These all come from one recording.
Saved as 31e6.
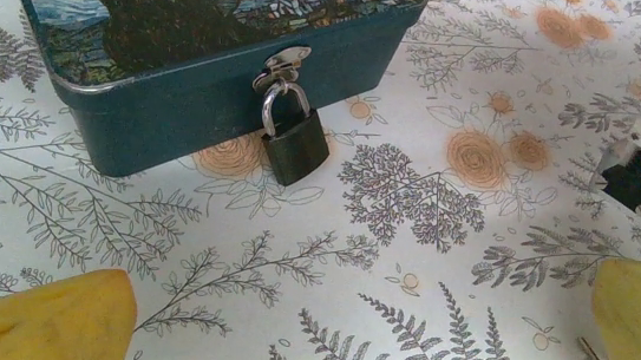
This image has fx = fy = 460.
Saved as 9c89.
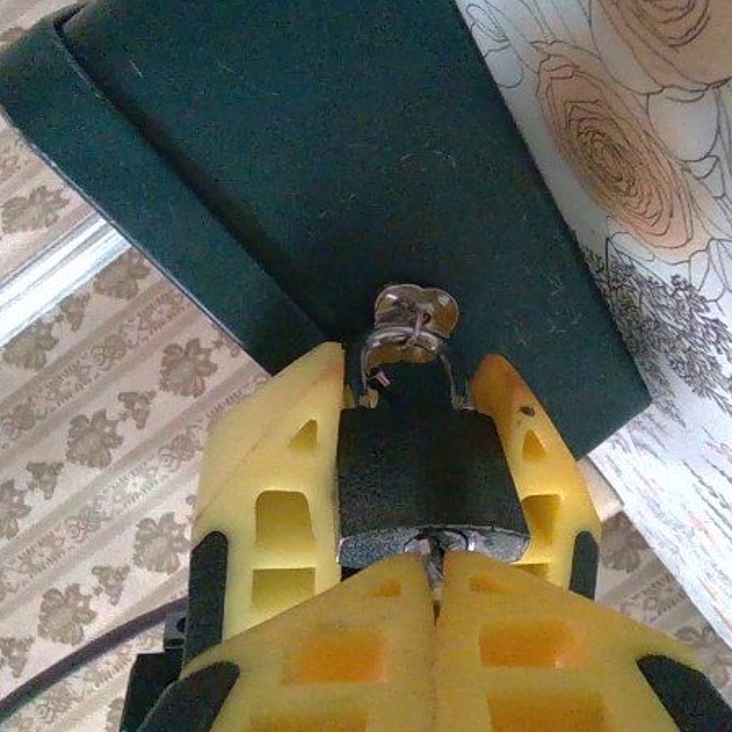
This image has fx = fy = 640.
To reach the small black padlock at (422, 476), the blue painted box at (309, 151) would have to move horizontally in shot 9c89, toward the right.
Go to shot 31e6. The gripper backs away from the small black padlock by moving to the right.
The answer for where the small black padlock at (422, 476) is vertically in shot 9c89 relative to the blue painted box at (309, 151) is down.
